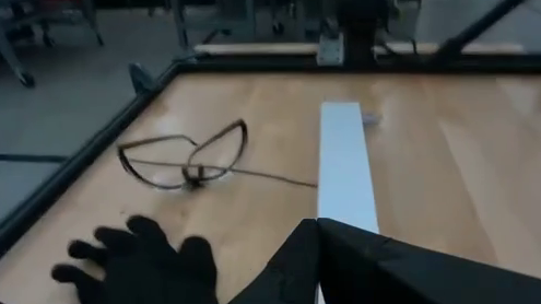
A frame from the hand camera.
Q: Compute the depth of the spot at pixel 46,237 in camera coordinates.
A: 37.6 centimetres or so.
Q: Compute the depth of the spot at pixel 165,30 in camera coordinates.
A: 409.8 centimetres or so.
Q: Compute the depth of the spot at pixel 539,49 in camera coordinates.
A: 67.8 centimetres or so.
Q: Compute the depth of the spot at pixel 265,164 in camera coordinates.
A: 45.5 centimetres or so.
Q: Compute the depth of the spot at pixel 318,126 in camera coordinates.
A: 52.5 centimetres or so.
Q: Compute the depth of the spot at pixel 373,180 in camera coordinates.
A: 41.0 centimetres or so.
